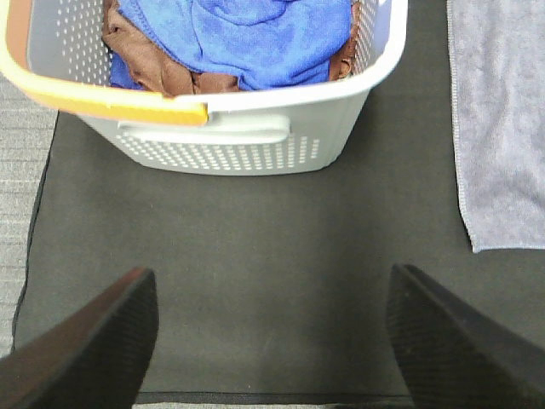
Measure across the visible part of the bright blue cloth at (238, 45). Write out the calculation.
Actual size ≈ 17.7 cm
Edge pixels: (157, 45), (342, 45)
Apparent size = 342 − 157 = 185 px
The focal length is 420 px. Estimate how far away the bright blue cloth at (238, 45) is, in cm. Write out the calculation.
Distance from the camera = focal length × actual size / apparent size = 420 × 17.7 / 185 = 40.2 cm
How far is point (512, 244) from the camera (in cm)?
40.3
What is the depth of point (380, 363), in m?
0.381
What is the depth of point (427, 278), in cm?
10.8
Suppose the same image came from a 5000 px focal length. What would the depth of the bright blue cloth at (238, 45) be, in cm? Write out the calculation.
Distance from the camera = focal length × actual size / apparent size = 5000 × 17.7 / 185 = 478.4 cm
